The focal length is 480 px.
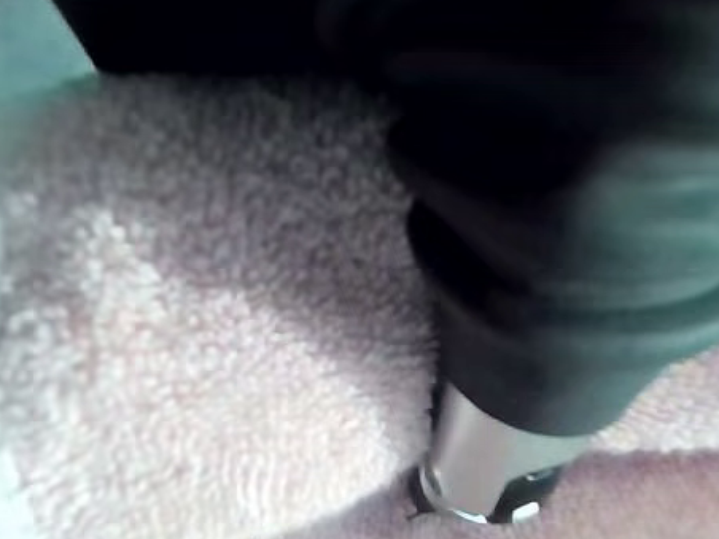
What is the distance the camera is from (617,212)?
6.3cm

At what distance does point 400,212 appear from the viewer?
0.102 metres

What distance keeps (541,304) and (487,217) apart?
0.017 m

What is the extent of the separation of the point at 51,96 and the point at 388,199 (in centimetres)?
7.7

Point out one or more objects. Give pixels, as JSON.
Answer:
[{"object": "pink towel", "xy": [194, 356]}]

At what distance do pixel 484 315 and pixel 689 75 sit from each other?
0.041 m

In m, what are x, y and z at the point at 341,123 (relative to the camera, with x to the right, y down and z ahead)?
(-0.004, -0.030, 0.103)

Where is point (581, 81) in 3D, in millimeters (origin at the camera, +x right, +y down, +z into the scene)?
(26, -22, 59)

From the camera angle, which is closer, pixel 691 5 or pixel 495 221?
pixel 691 5

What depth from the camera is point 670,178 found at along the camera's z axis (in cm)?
6.1

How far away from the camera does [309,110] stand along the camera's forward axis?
10.3 cm

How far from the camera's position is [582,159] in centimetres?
6.2

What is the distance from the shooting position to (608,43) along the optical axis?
0.056 m

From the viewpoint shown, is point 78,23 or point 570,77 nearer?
point 570,77

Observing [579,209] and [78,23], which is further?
[78,23]

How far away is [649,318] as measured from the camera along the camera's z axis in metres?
0.073

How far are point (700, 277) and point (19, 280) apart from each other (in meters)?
0.129

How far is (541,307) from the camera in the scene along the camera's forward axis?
7.7 centimetres
